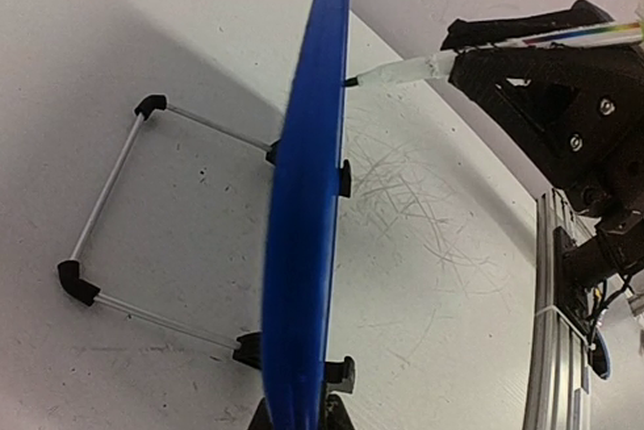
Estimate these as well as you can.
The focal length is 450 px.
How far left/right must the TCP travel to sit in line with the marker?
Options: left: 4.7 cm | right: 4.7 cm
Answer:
right: 4.7 cm
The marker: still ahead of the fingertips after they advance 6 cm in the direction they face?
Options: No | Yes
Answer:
Yes
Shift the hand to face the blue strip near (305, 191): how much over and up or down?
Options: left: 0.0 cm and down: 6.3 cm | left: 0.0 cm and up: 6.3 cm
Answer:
left: 0.0 cm and up: 6.3 cm
